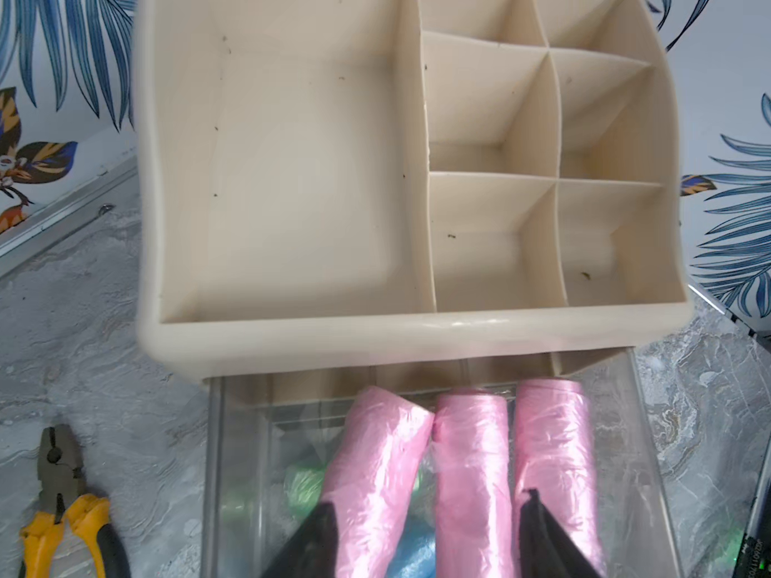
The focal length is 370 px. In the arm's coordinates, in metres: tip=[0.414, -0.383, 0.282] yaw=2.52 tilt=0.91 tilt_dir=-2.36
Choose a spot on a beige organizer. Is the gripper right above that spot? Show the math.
Beige organizer: at (353, 223)
Where the gripper would land: (396, 511)
Gap right in the image ≈ -0.028 m
Gap up in the image ≈ 0.106 m
Image right, in the arm's axes = (cos(yaw), sin(yaw)) = (cos(2.52), sin(2.52)) = (-0.813, 0.582)
Image up, in the arm's axes = (-sin(yaw), cos(yaw)) = (-0.582, -0.813)
Move = gap right × image right + gap up × image up = -0.028 × (-0.813, 0.582) + 0.106 × (-0.582, -0.813) = (-0.039, -0.102) m
Target = tip + move = (0.414, -0.383) + (-0.039, -0.102) = (0.375, -0.485) m
Length of the move = √((-0.039)² + (-0.102)²) = 0.109 m
Lined up (within 0.02 m)? 0.109 ≥ 0.02, so no
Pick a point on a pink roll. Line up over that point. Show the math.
Pink roll: at (371, 471)
Where the gripper would land: (396, 511)
Gap right in the image ≈ -0.012 m
Gap up in the image ≈ 0.015 m
Image right, in the arm's axes = (cos(yaw), sin(yaw)) = (cos(2.52), sin(2.52)) = (-0.813, 0.582)
Image up, in the arm's axes = (-sin(yaw), cos(yaw)) = (-0.582, -0.813)
Move = gap right × image right + gap up × image up = -0.012 × (-0.813, 0.582) + 0.015 × (-0.582, -0.813) = (0.001, -0.019) m
Target = tip + move = (0.414, -0.383) + (0.001, -0.019) = (0.415, -0.402) m
Length of the move = √(0.001² + (-0.019)²) = 0.019 m
Lined up already (within 0.02 m)? 0.019 < 0.02, so yes
